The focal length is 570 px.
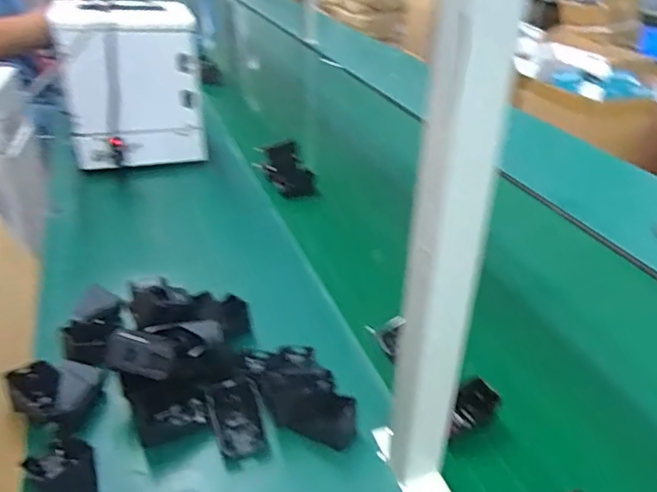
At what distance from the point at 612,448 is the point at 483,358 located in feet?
0.74

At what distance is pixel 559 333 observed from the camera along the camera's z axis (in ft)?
2.75

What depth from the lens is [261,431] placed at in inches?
22.34

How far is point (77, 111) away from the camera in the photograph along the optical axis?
3.093 ft

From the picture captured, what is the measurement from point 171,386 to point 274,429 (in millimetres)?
109

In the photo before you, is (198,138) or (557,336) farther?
(198,138)

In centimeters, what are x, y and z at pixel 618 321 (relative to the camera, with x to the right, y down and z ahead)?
(44.0, 11.6, 81.5)

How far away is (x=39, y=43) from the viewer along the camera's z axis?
3.670 ft

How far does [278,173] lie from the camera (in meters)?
1.04

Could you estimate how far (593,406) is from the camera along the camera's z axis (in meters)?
0.81

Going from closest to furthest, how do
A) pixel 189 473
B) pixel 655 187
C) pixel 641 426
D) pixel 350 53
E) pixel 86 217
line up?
pixel 189 473 < pixel 641 426 < pixel 86 217 < pixel 655 187 < pixel 350 53

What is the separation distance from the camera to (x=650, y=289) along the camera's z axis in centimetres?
81.5

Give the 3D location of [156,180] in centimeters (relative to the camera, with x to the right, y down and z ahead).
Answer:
(-30.4, -11.8, 106.3)

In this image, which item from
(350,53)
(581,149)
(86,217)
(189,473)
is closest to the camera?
(189,473)

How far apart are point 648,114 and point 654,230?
1314 mm

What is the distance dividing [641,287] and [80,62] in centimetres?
91.9

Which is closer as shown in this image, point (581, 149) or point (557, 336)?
point (557, 336)

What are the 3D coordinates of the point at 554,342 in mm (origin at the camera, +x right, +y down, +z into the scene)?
(347, 148, 836)

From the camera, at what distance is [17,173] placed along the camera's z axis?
100.1 cm

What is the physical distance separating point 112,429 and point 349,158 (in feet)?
4.94

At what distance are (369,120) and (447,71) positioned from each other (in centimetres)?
157.1

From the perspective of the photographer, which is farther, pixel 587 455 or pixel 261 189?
pixel 261 189

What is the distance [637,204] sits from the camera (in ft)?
3.50
